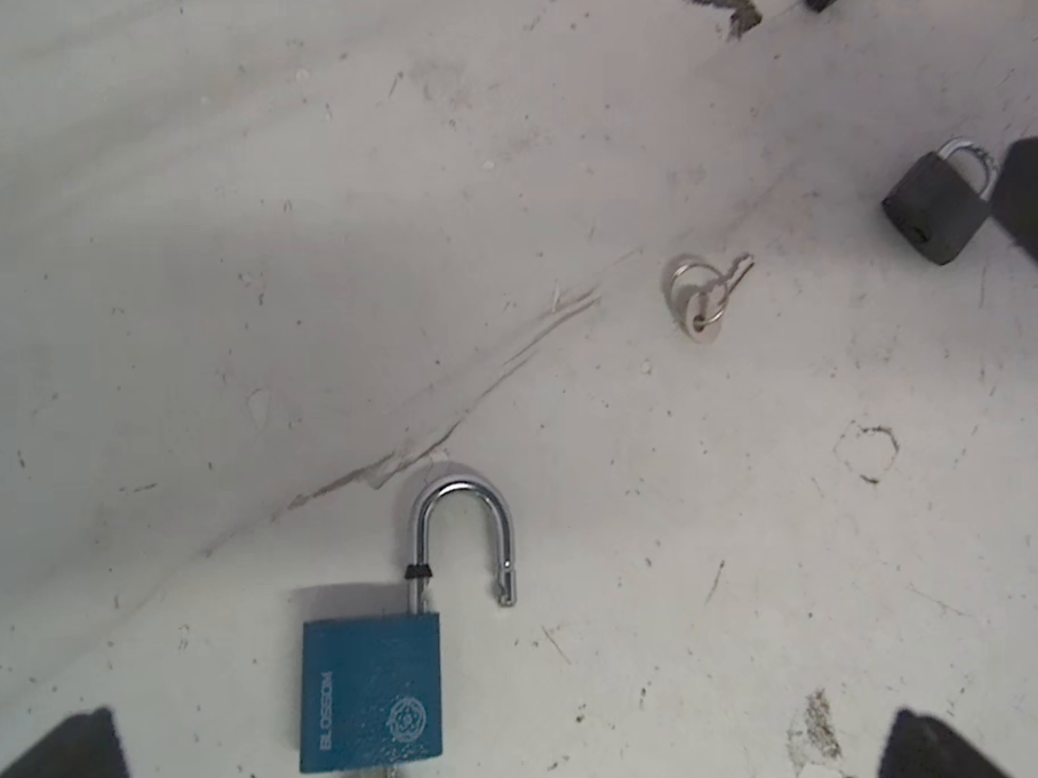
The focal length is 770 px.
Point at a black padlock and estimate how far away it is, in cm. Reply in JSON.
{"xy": [936, 209], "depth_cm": 28.6}
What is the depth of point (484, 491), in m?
0.235
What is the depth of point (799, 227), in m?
0.286
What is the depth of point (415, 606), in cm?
22.2
